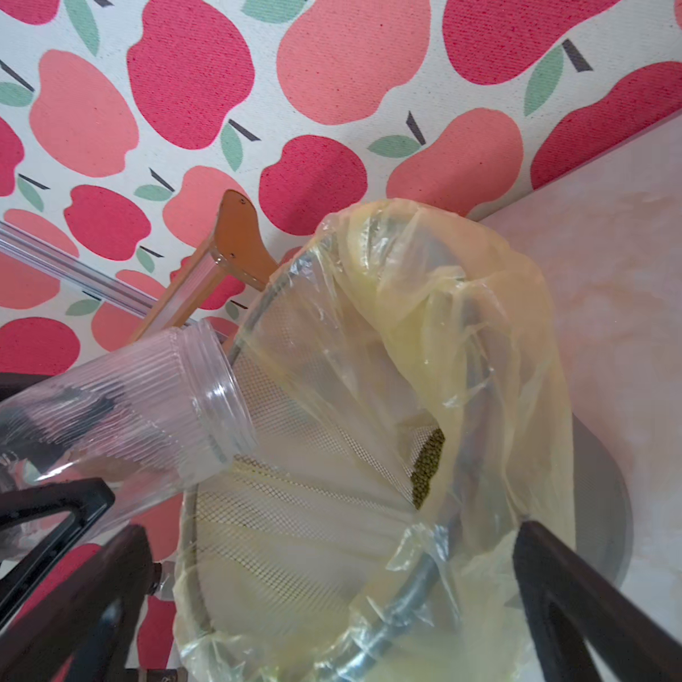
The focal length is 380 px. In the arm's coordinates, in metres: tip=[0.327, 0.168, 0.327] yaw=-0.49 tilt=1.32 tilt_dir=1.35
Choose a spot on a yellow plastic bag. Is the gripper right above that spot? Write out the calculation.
Yellow plastic bag: pixel (398, 335)
Spot straight below the gripper: (453, 582)
Gap right in the image ≈ -0.006 m
Gap up in the image ≈ 0.102 m
Image right, in the arm's axes = (cos(yaw), sin(yaw)) = (cos(-0.49), sin(-0.49)) = (0.882, -0.471)
Image up, in the arm's axes = (-sin(yaw), cos(yaw)) = (0.471, 0.882)
Move = gap right * image right + gap up * image up = -0.006 * (0.882, -0.471) + 0.102 * (0.471, 0.882) = (0.043, 0.093) m
Goal = tip + move = (0.327, 0.168) + (0.043, 0.093) = (0.370, 0.261) m
Distance to move = sqrt(0.043^2 + 0.093^2) = 0.102 m
Lined up (within 0.02 m)? 0.102 >= 0.02, so no
